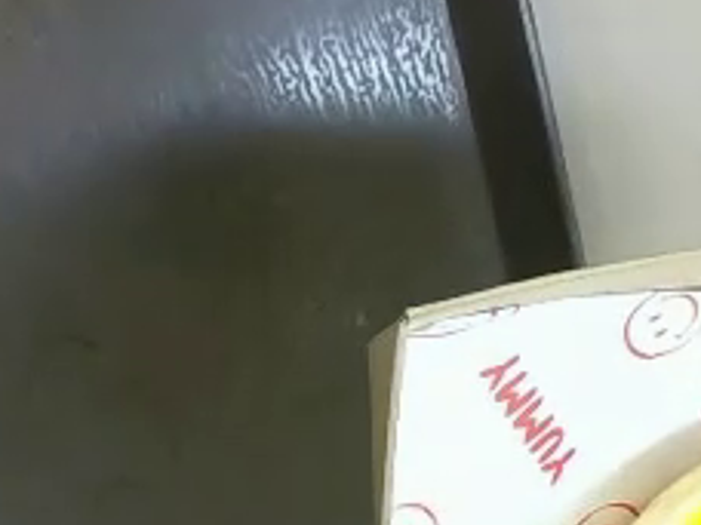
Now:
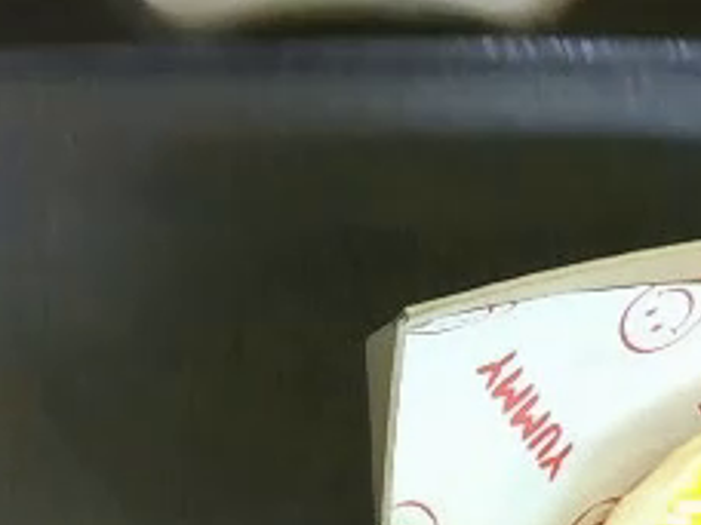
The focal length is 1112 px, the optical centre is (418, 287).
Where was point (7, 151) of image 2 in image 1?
out of view
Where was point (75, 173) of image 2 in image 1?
out of view
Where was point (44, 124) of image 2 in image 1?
out of view
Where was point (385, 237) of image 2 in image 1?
out of view
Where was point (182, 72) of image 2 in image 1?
out of view
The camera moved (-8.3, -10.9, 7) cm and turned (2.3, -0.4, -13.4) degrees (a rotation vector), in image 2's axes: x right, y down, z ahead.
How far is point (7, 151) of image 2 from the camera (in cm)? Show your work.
In image 1: out of view, so can't triangulate
Depth by eye ≈ 21.4 cm
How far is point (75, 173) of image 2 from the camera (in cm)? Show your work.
In image 1: out of view, so can't triangulate
Depth by eye ≈ 21.6 cm
